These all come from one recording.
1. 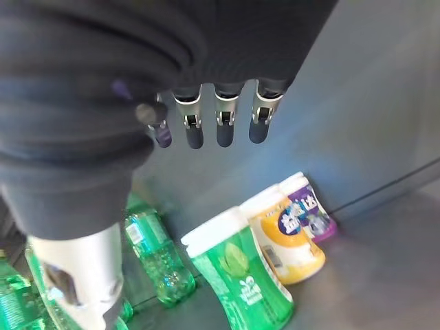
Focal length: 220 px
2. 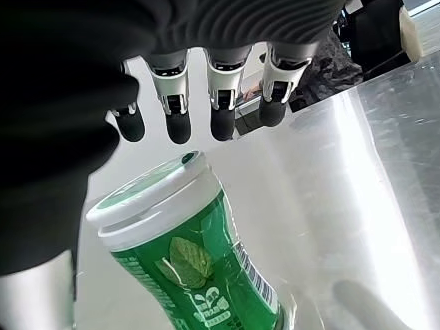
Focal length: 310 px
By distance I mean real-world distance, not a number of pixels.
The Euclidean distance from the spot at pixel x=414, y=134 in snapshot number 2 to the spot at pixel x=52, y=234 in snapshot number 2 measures 11.1 inches.
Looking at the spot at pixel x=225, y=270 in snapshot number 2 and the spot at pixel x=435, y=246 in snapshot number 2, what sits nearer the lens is the spot at pixel x=225, y=270 in snapshot number 2.
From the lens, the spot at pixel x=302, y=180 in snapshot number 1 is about 11.4 inches away.
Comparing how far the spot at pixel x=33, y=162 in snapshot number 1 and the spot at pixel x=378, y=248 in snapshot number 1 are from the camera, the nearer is the spot at pixel x=33, y=162 in snapshot number 1.
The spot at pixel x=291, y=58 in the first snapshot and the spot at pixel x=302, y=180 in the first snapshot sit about 9.7 inches from each other.
